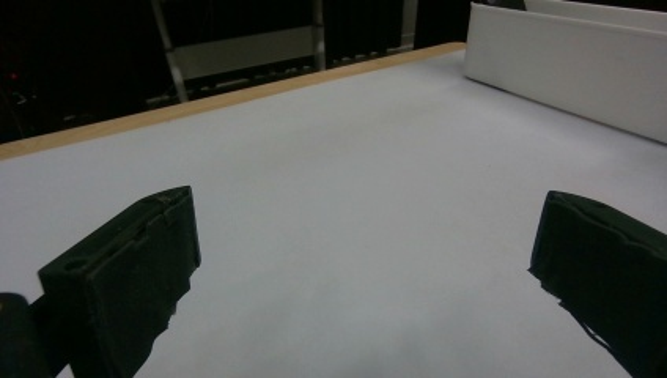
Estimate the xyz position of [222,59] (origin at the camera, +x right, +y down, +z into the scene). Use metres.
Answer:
(-0.539, -0.633, 1.651)

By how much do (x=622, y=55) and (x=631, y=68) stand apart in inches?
0.58

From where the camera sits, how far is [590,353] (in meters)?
0.171

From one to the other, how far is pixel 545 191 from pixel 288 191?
0.210 m

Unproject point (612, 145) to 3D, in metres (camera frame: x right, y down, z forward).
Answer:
(0.272, -0.043, 0.331)

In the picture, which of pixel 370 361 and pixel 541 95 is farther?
pixel 541 95

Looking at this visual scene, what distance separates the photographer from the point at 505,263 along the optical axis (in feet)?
0.716

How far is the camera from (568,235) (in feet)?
0.250

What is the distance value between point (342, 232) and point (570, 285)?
0.573 feet

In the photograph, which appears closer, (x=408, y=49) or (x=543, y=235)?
(x=543, y=235)

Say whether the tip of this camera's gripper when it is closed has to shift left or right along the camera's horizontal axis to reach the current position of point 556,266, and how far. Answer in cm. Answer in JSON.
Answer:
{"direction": "right", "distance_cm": 4.3}

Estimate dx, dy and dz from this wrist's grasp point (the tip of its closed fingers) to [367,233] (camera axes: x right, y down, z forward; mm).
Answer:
(14, 24, 130)

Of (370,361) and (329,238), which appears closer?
(370,361)

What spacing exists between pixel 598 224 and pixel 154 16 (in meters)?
1.736

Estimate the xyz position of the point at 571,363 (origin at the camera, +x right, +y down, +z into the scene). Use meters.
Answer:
(0.118, 0.086, 0.168)

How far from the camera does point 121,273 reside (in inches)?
2.39

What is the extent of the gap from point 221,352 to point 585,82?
42.1 cm

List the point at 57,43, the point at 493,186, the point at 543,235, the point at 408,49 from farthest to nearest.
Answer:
1. the point at 408,49
2. the point at 57,43
3. the point at 493,186
4. the point at 543,235

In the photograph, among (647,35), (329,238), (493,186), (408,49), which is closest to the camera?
(329,238)

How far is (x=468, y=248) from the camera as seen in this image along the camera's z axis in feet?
0.756

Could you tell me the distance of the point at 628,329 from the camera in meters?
0.065

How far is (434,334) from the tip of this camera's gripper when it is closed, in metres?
0.107

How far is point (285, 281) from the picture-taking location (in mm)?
211

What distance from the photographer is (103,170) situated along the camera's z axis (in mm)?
315

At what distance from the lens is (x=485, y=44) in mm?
434

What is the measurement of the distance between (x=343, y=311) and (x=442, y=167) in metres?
0.171

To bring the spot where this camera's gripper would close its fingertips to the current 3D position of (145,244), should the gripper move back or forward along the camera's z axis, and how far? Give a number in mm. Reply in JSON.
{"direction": "back", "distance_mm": 46}
